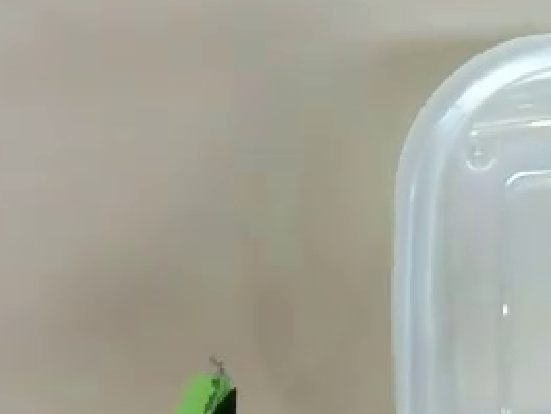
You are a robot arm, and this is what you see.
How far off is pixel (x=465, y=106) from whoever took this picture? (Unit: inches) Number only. 10.0
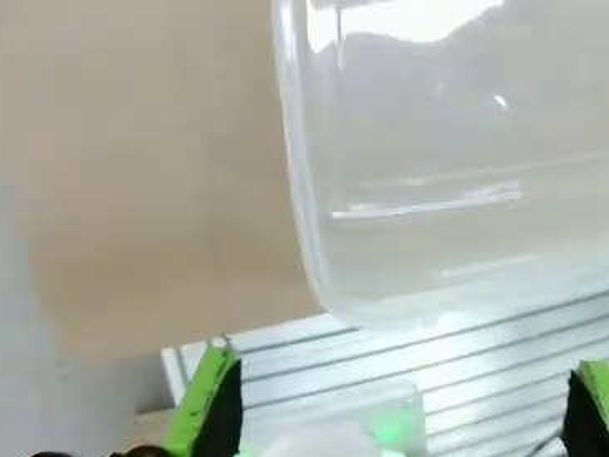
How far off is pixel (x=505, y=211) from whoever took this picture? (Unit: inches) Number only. 15.0
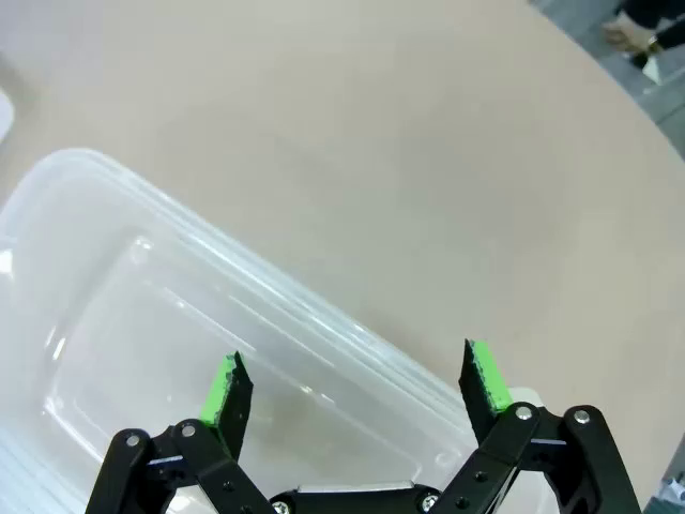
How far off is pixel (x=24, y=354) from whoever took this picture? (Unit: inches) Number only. 8.2
